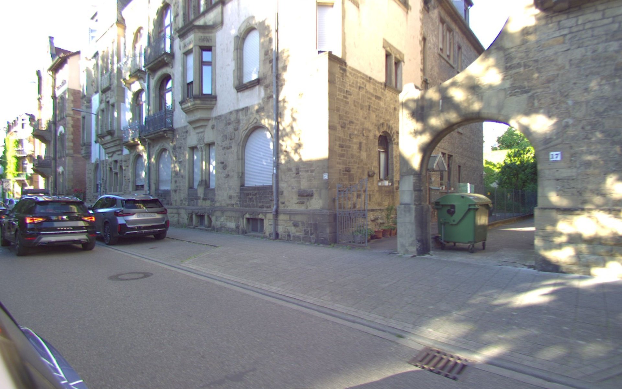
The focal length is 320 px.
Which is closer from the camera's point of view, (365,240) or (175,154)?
(365,240)

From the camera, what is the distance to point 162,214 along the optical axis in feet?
36.3

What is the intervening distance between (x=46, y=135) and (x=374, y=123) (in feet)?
116

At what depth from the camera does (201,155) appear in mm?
14240

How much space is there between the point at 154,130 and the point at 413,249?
48.0 feet

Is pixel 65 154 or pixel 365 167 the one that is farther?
pixel 65 154

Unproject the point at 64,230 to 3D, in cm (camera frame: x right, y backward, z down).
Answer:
(-609, -816, 92)

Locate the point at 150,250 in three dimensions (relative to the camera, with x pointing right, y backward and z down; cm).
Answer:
(-461, -957, 164)

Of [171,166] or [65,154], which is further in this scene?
[65,154]

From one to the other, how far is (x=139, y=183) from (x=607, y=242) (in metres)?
20.2

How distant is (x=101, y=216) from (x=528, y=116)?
38.1 ft

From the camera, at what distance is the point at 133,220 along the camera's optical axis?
10289 mm

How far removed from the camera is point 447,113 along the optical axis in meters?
7.17

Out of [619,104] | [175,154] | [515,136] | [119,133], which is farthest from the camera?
[515,136]

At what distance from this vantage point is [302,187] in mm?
10079

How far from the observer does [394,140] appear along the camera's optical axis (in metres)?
12.5

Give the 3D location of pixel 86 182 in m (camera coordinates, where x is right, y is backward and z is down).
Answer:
(-20.68, -30.37, -0.96)

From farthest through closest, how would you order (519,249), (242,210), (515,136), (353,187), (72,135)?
1. (515,136)
2. (72,135)
3. (242,210)
4. (353,187)
5. (519,249)

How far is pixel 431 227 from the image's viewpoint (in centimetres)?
792

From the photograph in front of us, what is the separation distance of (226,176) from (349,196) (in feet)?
17.1

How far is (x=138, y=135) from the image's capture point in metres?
17.8

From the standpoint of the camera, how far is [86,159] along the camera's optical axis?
2512 cm

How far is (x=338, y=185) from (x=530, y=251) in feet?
16.9
